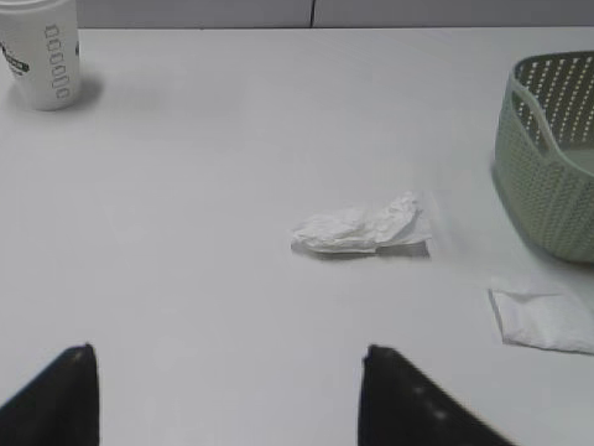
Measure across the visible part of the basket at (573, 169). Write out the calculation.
True size ≈ 15.5 cm
Edge pixels: (552, 55), (552, 253)
Apparent size = 253 − 55 = 198 px
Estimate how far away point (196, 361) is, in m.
0.40
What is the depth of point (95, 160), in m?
0.54
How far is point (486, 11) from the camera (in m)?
0.70
